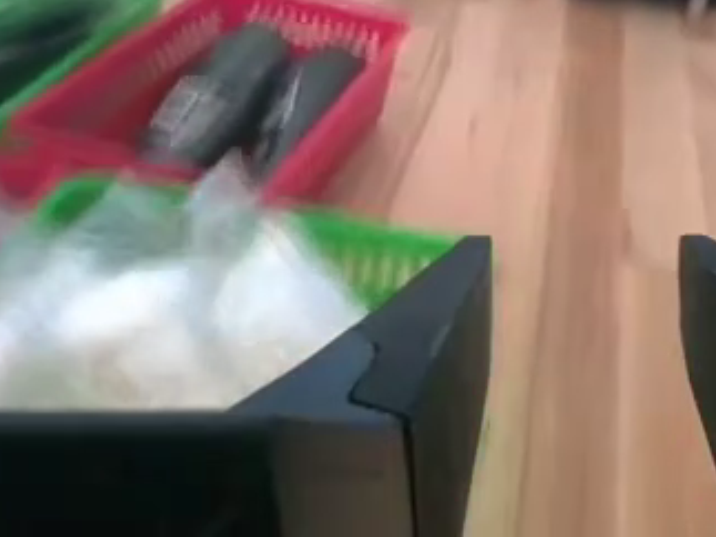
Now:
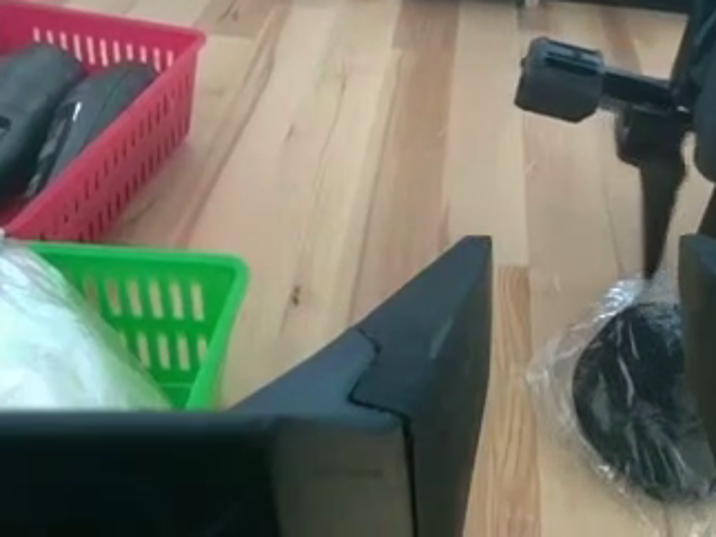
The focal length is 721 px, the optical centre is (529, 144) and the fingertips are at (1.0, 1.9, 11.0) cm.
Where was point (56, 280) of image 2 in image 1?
[314, 248]
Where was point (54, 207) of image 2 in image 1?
[289, 176]
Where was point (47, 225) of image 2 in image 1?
[285, 193]
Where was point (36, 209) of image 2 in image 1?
[277, 177]
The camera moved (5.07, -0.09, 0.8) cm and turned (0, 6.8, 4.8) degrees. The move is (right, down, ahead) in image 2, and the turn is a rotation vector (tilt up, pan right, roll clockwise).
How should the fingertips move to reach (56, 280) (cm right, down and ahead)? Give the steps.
In image 1: (314, 248)
Lens distortion: small
Without the rotation = (314, 248) rotated by (0, -6.8, -4.8) degrees = (227, 275)
Parallax in x = 227 − 56 = 171 px
Pixels from centre = 227 − 529 = -302 px
Depth = (focal length × move right − pixels from centre × move ahead) ÷ parallax = (721 × 5.07 − (-302) × 0.8) ÷ 171 = (3655.47 − (-241.6)) ÷ 171 = 3897.07 ÷ 171 = 22.8 cm
Right of the camera ≈ -15.2 cm
Down from the camera ≈ 4.4 cm
From the fingertips = (right, down, depth) − fingertips = (-15.2, 4.4, 22.8) − (1.0, 1.9, 11.0) = (-16.2, 2.5, 11.8) cm
Would closing now pinch that exact spot? no
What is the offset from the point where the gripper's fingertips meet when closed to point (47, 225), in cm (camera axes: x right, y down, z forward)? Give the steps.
In image 1: (285, 193)
Lens distortion: small
Without the rotation = (285, 193) rotated by (0, -6.8, -4.8) degrees = (191, 220)
Parallax in x = 191 − 47 = 144 px
Pixels from centre = 191 − 529 = -338 px
Depth = (focal length × move right − pixels from centre × move ahead) ÷ parallax = (721 × 5.07 − (-338) × 0.8) ÷ 144 = (3655.47 − (-270.4)) ÷ 144 = 3925.87 ÷ 144 = 27.3 cm
Right of the camera ≈ -18.5 cm
Down from the camera ≈ 3.1 cm
From the fingertips = (right, down, depth) − fingertips = (-18.5, 3.1, 27.3) − (1.0, 1.9, 11.0) = (-19.5, 1.2, 16.3) cm
Would closing now pinch that exact spot? no
